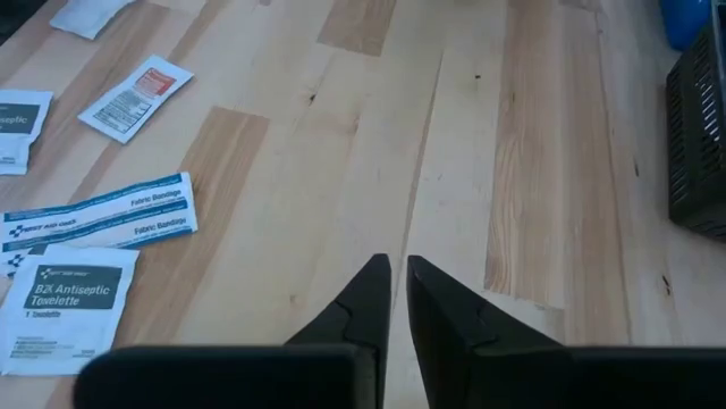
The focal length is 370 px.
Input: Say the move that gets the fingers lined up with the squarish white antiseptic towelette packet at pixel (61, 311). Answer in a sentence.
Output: You'd go 145 mm left and 46 mm down.
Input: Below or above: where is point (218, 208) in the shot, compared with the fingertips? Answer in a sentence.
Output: Point (218, 208) appears above the fingertips in the shot.
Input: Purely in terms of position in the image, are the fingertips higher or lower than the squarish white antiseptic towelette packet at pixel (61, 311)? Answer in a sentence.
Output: In the image, the fingertips appear higher than the squarish white antiseptic towelette packet at pixel (61, 311).
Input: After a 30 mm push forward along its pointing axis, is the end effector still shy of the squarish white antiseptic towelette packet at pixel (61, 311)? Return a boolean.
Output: true
